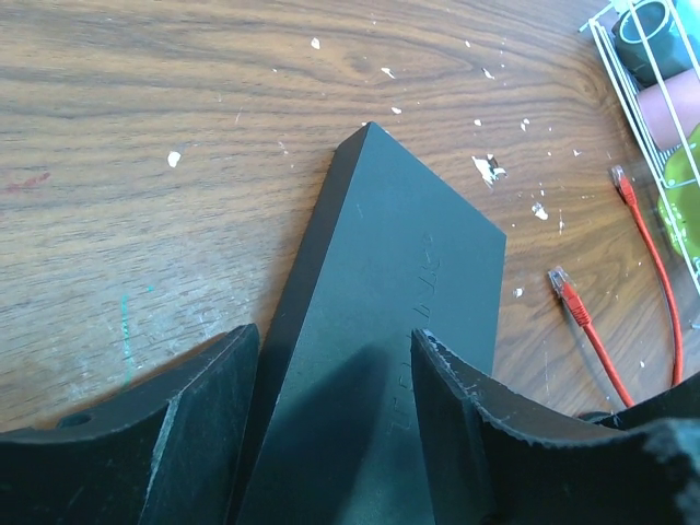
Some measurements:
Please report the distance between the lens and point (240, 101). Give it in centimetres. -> About 17.5 cm
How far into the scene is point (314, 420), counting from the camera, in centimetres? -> About 13.0 cm
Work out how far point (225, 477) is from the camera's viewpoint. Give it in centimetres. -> About 11.0 cm
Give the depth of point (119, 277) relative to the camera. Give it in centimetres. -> About 13.2 cm
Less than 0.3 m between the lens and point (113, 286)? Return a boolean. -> True
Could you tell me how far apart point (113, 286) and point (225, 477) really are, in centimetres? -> About 6.7 cm
